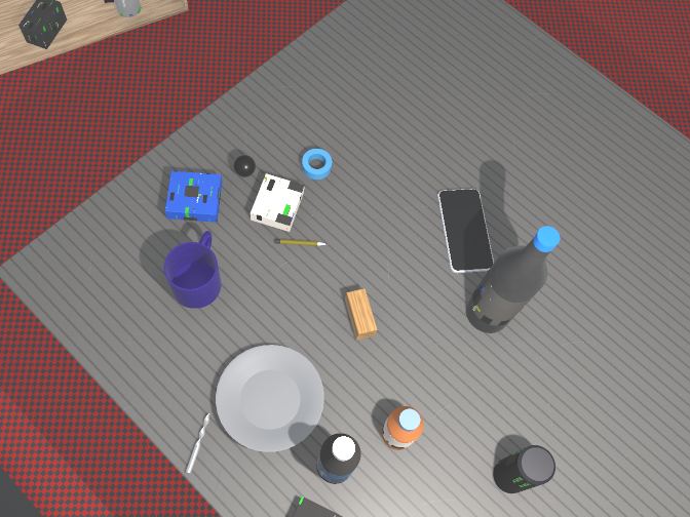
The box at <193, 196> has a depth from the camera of 4.1 feet.
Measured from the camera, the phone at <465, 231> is 4.2 feet away.
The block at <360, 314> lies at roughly 3.9 feet from the camera.
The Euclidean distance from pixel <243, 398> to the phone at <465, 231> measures 1.6 feet.
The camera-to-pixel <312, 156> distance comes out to 4.3 feet.
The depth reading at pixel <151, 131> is 7.0 feet.
